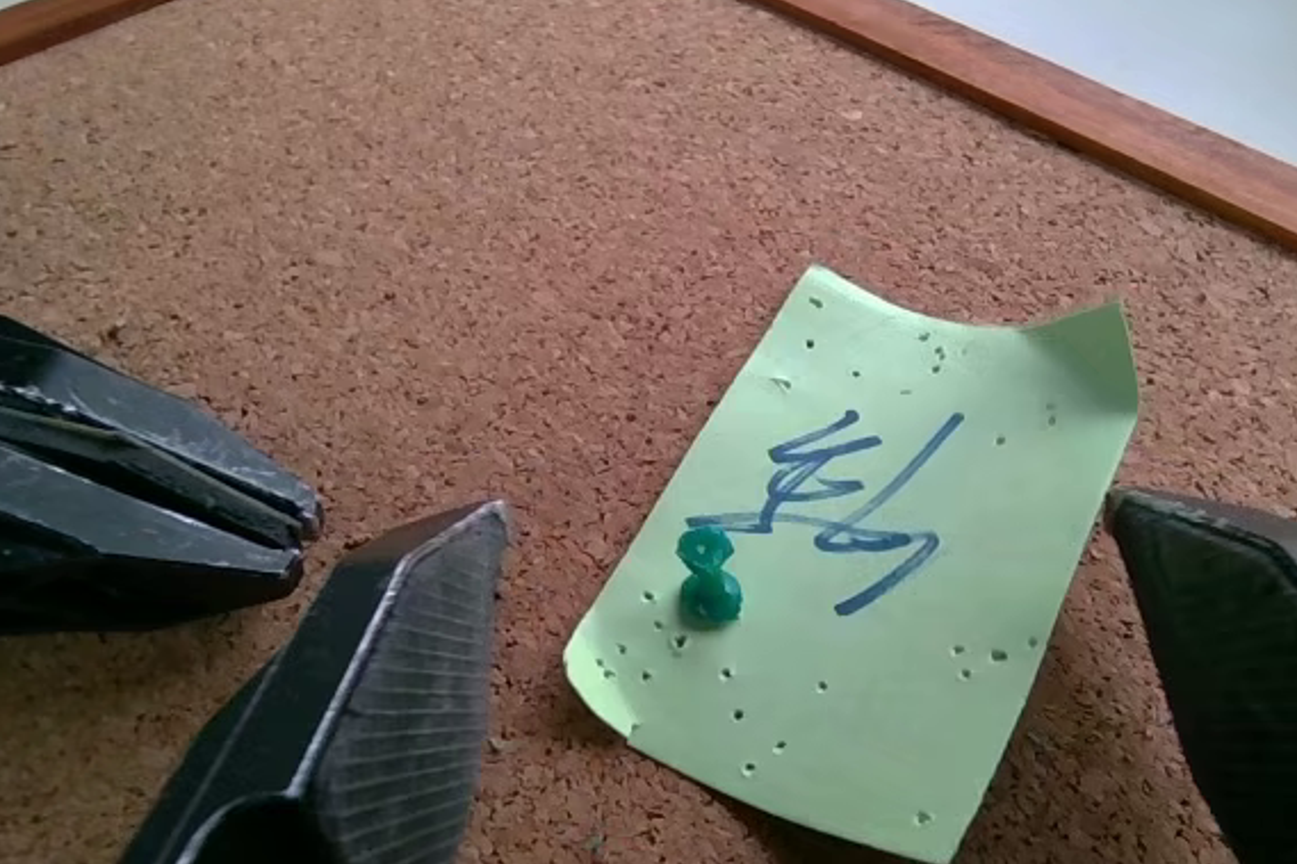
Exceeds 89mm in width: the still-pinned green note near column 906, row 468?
no

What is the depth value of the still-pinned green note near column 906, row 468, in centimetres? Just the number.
12.0

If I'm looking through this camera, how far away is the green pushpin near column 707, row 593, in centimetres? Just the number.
10.7

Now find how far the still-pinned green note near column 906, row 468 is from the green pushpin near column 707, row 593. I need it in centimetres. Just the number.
3.3

